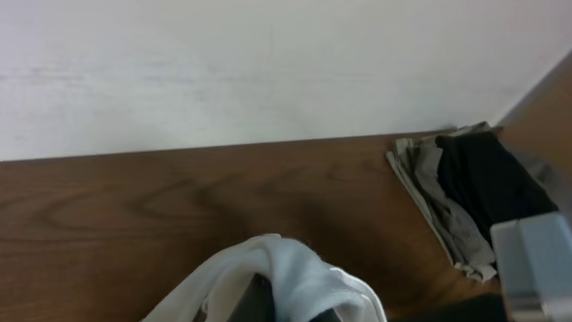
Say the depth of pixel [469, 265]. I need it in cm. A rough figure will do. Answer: 50
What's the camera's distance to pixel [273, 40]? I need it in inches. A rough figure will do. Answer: 17
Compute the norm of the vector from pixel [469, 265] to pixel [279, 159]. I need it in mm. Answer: 358
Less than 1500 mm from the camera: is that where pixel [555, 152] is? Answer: Yep.
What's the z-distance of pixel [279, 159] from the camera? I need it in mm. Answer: 577
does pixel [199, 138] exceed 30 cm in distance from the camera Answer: Yep.
